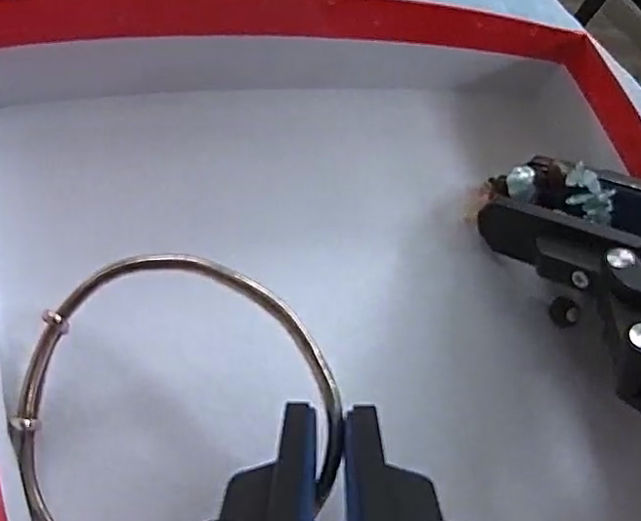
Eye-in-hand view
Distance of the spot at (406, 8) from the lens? 17.1 centimetres
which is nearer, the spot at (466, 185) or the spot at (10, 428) the spot at (10, 428)
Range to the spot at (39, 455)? 11.6 centimetres
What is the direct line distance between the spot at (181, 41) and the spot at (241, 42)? 1.8 centimetres
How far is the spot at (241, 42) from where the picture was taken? 16.6 centimetres
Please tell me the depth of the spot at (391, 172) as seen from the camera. 18.0 centimetres
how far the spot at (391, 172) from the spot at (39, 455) 12.5 centimetres
